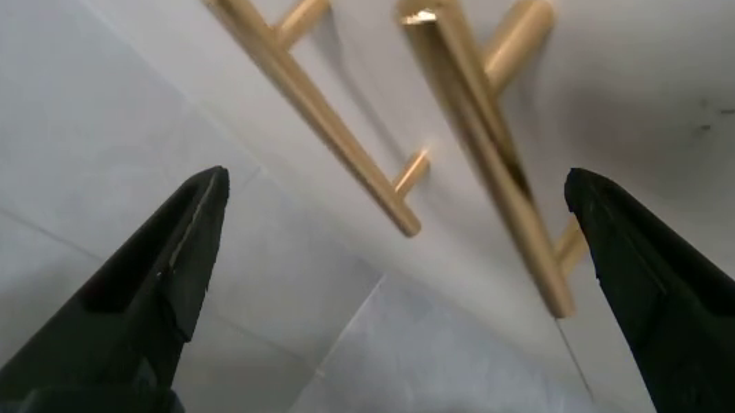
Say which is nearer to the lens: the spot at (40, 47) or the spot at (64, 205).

spot at (40, 47)

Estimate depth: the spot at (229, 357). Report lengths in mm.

711

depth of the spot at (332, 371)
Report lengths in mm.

856

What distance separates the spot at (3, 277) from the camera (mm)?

477

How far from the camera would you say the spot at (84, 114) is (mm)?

477

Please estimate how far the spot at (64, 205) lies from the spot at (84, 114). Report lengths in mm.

104

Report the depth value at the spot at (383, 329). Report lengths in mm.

849

